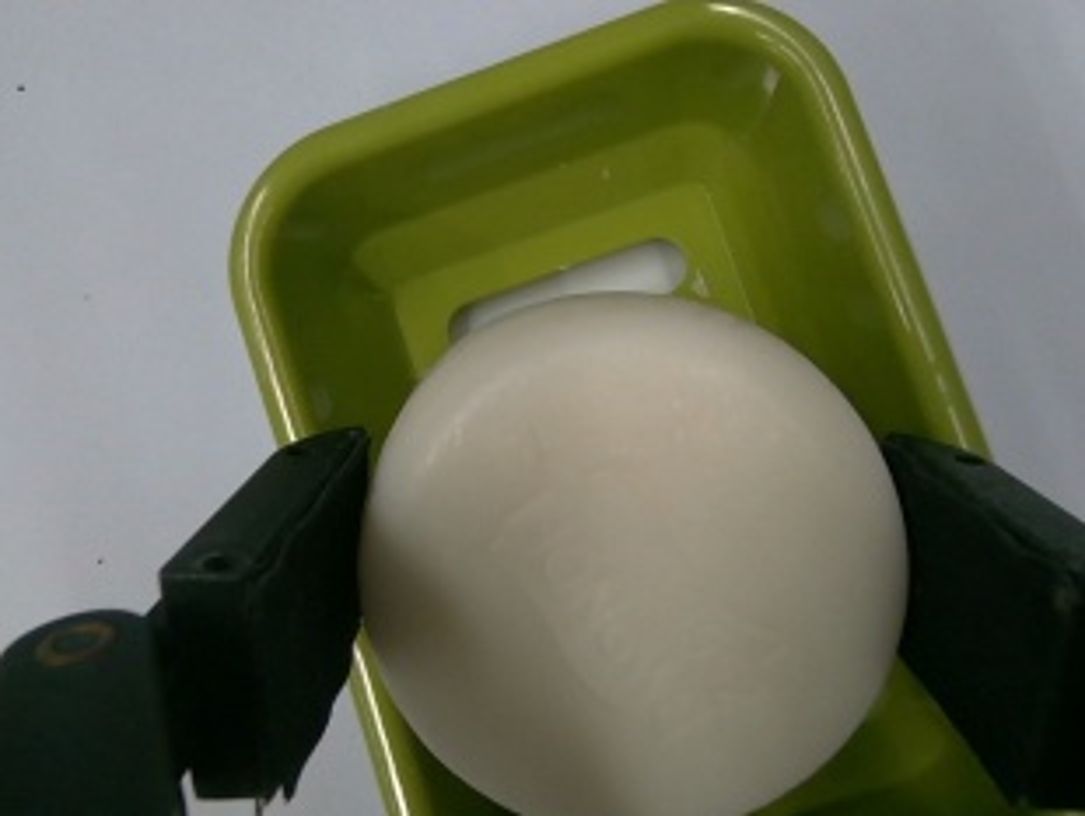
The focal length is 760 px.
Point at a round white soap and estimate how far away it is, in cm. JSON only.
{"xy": [635, 544], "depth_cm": 7.3}
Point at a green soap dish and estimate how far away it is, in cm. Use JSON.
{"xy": [666, 131], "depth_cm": 12.0}
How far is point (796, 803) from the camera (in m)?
0.114
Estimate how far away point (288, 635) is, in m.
0.070
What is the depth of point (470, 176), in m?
0.119
